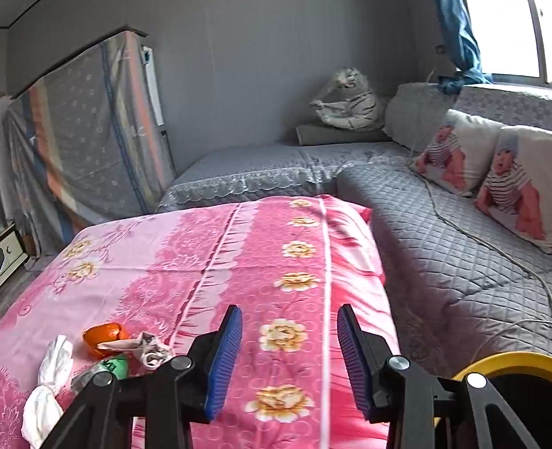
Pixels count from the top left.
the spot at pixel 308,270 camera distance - 0.364 meters
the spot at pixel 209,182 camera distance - 1.397 meters
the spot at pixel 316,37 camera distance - 1.869 meters
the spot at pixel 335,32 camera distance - 1.845 meters
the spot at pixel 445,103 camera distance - 1.240 meters
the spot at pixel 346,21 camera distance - 1.790 meters
